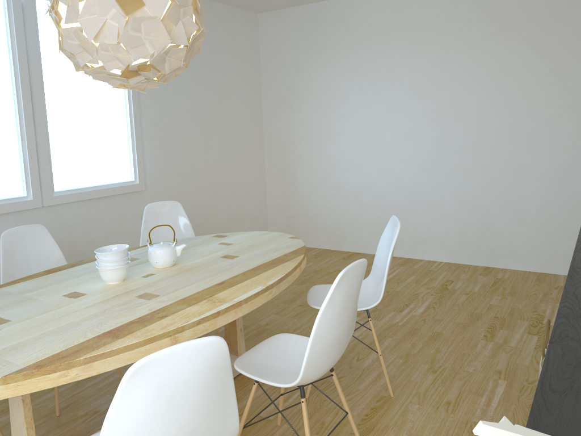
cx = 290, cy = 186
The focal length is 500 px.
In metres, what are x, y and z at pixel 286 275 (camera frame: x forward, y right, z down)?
(2.32, -0.02, 0.41)

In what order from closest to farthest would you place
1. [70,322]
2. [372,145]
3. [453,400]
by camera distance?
[70,322]
[453,400]
[372,145]

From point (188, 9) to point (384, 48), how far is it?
11.1 feet

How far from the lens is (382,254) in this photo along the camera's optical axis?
281cm

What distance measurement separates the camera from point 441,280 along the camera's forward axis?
443 cm

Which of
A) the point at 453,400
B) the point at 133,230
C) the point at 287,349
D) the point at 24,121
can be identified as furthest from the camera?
the point at 133,230

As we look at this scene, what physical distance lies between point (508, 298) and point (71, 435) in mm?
3141

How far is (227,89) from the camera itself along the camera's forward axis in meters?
5.38

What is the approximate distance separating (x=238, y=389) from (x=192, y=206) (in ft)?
8.27

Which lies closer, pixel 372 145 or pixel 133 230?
pixel 133 230

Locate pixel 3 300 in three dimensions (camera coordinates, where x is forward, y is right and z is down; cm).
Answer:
(211, -121, 48)

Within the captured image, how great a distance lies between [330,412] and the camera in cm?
247

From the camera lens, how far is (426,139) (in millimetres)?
4930

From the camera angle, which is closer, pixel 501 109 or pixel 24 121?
pixel 24 121

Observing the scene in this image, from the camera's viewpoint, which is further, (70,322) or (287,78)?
(287,78)

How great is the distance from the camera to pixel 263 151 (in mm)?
5969

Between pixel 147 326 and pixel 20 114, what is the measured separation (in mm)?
2397

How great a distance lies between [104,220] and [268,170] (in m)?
2.31

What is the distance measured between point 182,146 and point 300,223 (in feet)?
5.67

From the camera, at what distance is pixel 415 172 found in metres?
5.03

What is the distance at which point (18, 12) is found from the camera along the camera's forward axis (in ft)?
11.2

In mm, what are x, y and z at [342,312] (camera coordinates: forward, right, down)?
(1829, 191, 459)

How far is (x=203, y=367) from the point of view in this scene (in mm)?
1247
